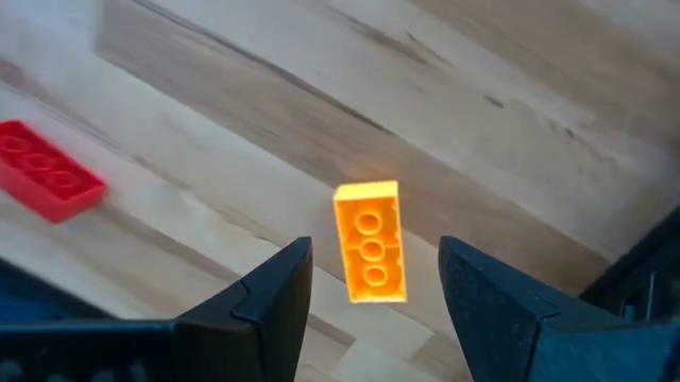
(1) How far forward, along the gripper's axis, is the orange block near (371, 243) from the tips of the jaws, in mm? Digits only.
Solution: 59
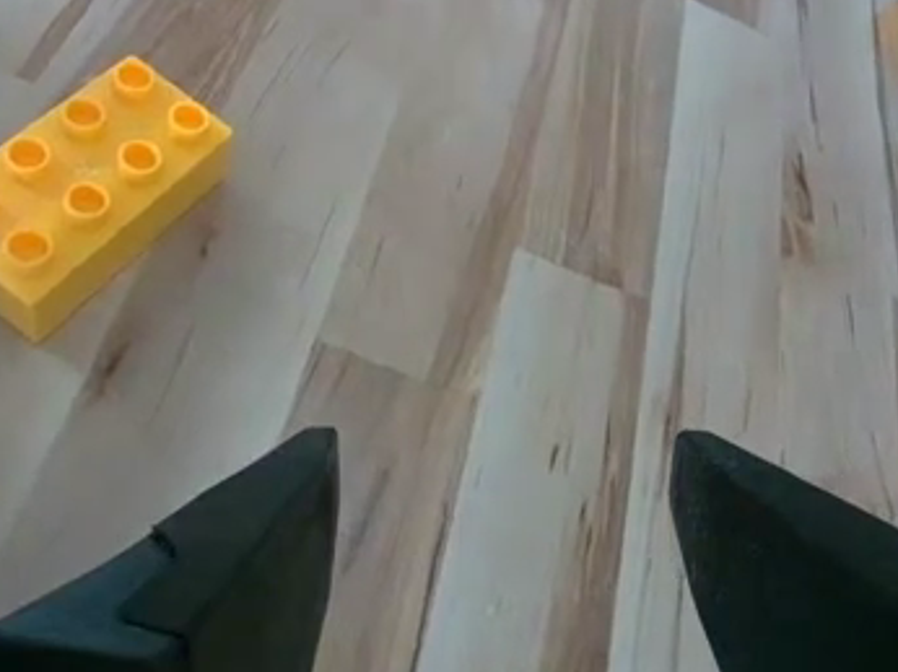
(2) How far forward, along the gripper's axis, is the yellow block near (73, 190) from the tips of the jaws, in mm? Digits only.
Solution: 78
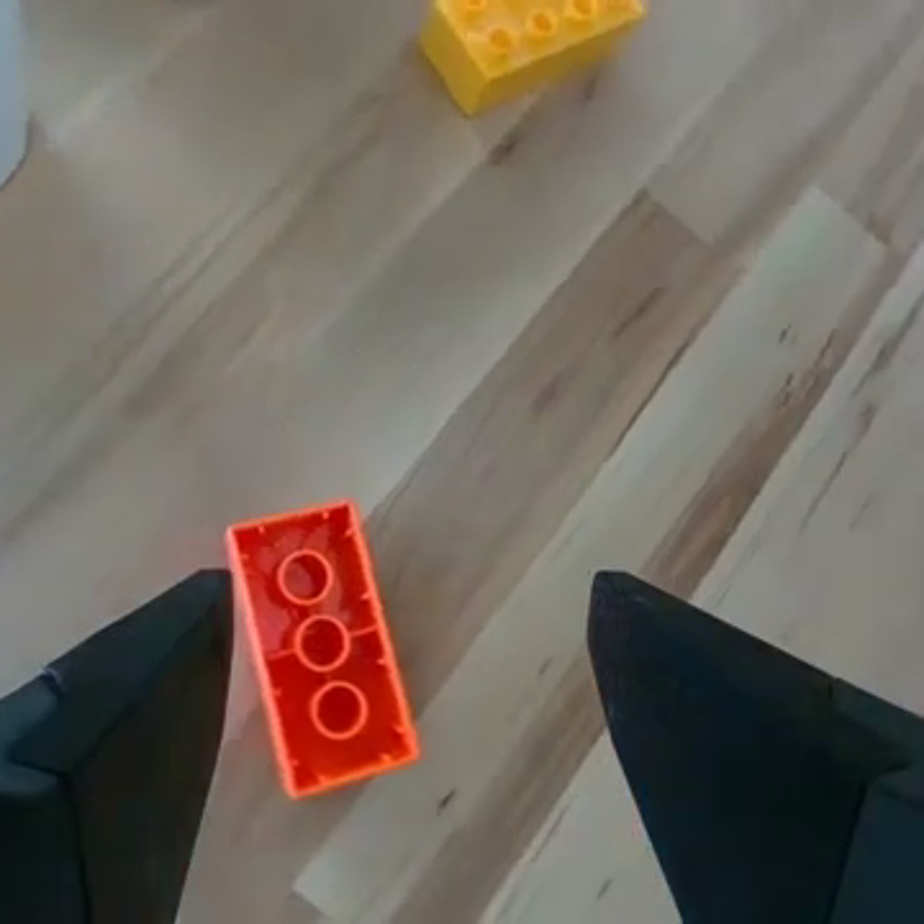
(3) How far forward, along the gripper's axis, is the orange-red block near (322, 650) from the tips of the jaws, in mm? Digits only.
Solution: 75
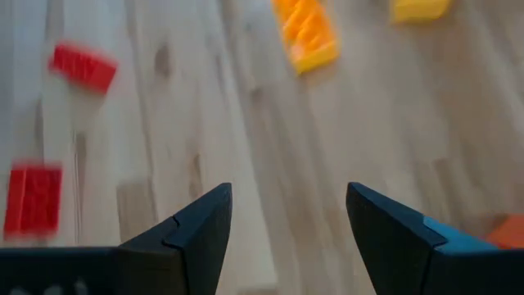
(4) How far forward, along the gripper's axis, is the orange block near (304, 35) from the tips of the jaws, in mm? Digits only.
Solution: 103
